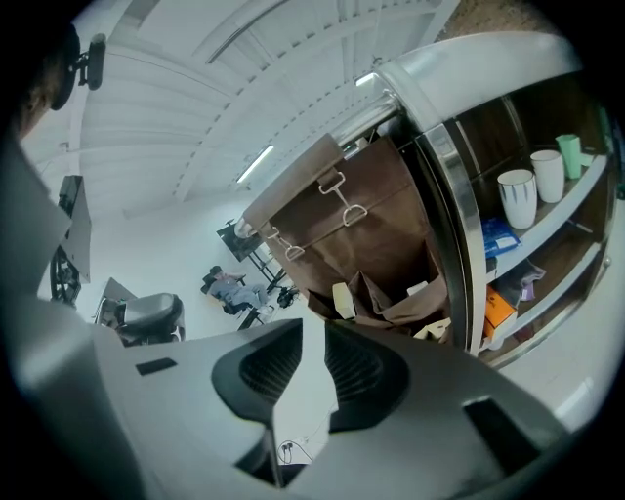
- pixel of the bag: (x=361, y=234)
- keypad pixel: Keypad not visible.
